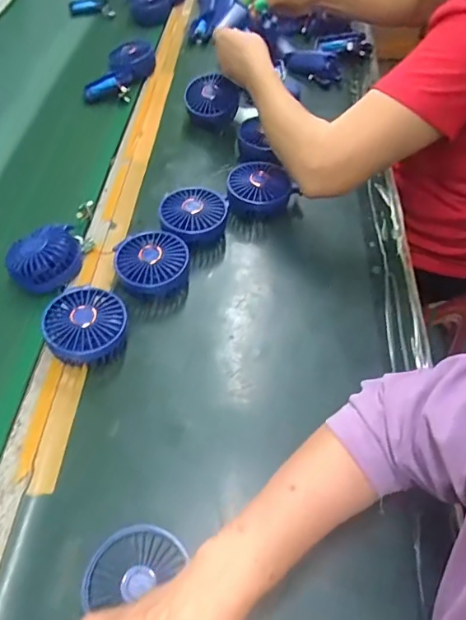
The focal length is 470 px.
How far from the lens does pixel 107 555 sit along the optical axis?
40.1 centimetres

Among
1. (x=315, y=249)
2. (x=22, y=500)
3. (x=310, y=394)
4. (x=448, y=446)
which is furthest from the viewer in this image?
(x=315, y=249)

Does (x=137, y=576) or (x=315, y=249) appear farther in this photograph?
(x=315, y=249)

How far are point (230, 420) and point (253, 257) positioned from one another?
0.727 ft

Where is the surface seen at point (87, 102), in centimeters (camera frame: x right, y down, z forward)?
(-25.7, -36.8, 83.8)

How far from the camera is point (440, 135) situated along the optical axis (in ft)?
1.74

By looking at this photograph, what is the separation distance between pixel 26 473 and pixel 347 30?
0.93m

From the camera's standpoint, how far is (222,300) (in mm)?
578

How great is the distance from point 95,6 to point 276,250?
0.82 m

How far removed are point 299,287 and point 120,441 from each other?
0.903 feet

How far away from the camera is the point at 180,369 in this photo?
520 millimetres

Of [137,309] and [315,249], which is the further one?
[315,249]

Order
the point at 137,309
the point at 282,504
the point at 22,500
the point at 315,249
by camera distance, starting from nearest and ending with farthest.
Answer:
the point at 282,504, the point at 22,500, the point at 137,309, the point at 315,249

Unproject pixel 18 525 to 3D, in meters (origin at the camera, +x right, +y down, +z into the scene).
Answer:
(-0.190, 0.192, 0.420)

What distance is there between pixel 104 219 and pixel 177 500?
0.39 metres

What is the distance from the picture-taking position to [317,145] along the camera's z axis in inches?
21.36

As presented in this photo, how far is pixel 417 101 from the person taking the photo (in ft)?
1.62

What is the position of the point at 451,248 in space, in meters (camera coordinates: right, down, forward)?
(0.338, -0.095, 0.732)

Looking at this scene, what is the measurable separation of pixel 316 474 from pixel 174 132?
604 mm

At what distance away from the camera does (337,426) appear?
1.340ft

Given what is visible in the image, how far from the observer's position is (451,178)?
25.99 inches

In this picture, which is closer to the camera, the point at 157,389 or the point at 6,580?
the point at 6,580

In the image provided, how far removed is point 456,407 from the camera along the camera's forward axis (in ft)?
1.03
